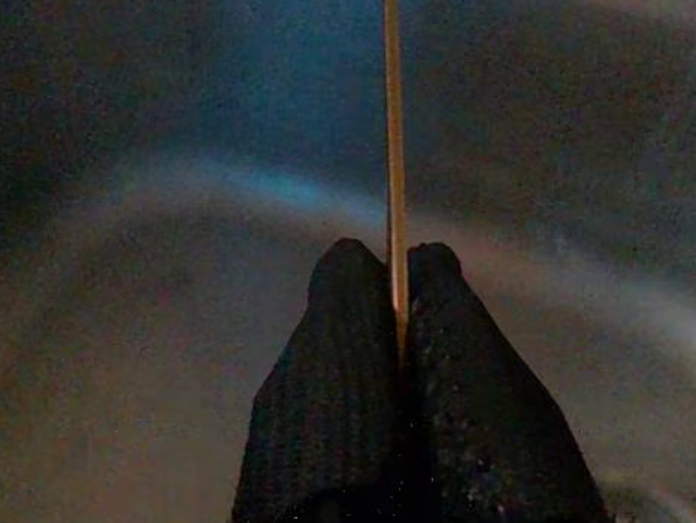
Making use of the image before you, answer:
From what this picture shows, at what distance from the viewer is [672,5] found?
0.256 m

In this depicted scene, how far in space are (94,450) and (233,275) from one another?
4.27 inches

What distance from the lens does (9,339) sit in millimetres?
287

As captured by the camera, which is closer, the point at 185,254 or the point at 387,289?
the point at 387,289

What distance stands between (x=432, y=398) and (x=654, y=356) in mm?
311

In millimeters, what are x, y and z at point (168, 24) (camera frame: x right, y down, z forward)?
(-87, -114, 282)

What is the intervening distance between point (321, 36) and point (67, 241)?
166 mm

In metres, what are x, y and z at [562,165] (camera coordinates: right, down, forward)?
(0.111, -0.050, 0.311)

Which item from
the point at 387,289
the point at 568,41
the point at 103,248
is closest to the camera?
the point at 387,289

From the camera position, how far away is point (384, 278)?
8.5cm

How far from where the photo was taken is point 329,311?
74mm

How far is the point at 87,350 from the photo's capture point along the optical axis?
0.297 m

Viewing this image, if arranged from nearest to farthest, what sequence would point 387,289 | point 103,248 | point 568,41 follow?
1. point 387,289
2. point 568,41
3. point 103,248

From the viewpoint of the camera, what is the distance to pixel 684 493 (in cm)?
29.6

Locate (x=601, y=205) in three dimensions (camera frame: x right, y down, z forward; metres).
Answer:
(0.135, -0.030, 0.321)

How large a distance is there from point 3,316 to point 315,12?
20.8 centimetres

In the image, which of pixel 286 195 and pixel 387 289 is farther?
pixel 286 195

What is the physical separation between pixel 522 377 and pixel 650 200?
28.1 cm

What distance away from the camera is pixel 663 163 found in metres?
0.294

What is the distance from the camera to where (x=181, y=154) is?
331 millimetres

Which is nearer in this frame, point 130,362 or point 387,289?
point 387,289

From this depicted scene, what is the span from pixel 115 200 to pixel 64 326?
7.1cm

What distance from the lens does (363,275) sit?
0.081 meters
